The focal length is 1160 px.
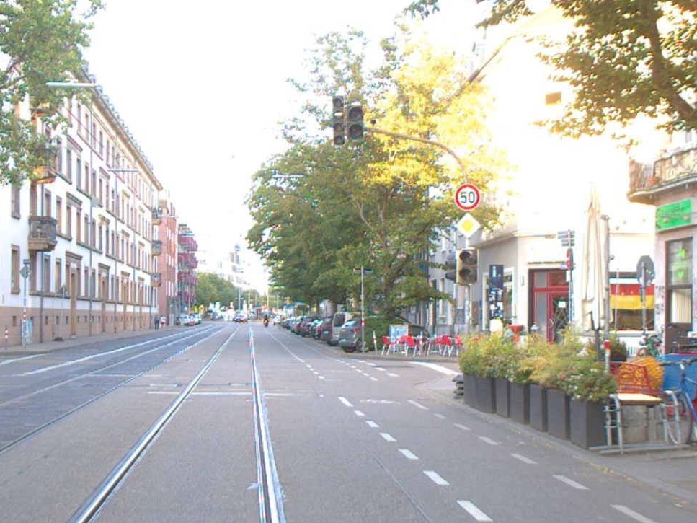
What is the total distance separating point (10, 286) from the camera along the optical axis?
48880 millimetres

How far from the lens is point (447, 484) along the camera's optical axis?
10022 mm

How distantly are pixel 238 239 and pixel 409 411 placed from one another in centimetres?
5247

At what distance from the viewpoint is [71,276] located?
66.8 meters

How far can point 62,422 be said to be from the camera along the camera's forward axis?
14.8 metres

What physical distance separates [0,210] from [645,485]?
41.2 m

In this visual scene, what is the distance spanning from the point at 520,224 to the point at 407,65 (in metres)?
7.47

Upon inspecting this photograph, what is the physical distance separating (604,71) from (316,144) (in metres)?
34.1

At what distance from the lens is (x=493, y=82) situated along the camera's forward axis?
49958 mm

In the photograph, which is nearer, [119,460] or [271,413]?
[119,460]

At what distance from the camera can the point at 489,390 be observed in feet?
67.2

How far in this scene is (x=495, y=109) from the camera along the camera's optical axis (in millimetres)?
52420

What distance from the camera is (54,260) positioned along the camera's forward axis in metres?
60.3

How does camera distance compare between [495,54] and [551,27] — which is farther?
[495,54]

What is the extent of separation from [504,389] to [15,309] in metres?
34.8

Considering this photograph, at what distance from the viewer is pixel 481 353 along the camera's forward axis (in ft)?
67.7

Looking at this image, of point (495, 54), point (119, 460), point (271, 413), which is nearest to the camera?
point (119, 460)

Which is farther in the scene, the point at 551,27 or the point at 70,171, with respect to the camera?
the point at 70,171

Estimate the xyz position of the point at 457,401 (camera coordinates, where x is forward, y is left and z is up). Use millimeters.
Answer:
(20221, -1884, -2314)

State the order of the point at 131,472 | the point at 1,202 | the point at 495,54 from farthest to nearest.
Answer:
the point at 495,54
the point at 1,202
the point at 131,472

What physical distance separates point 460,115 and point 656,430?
31.8 meters

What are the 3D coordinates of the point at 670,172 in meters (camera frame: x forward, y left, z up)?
(29.09, -7.85, 2.06)

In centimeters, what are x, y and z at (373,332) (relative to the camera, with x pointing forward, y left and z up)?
(4977, -104, -292)
